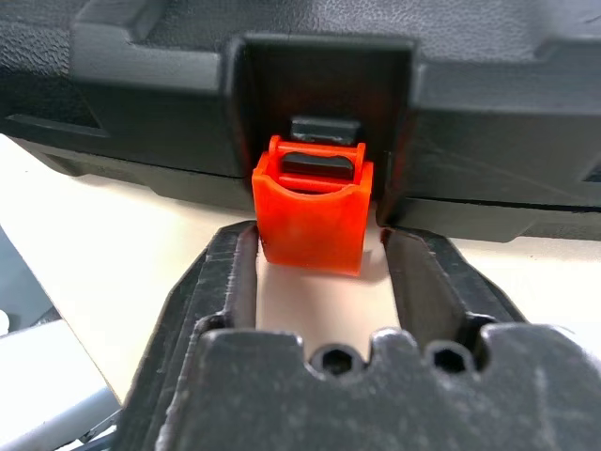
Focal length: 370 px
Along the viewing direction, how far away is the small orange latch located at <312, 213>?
Roughly 8.6 cm from the viewpoint.
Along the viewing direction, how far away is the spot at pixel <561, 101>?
Roughly 5.9 cm from the viewpoint.
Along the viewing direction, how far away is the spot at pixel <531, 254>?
Roughly 10.6 cm from the viewpoint.
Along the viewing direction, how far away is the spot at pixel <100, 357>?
Roughly 10.7 cm from the viewpoint.
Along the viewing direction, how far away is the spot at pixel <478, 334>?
Roughly 5.8 cm from the viewpoint.
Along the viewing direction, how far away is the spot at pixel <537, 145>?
Roughly 6.5 cm from the viewpoint.
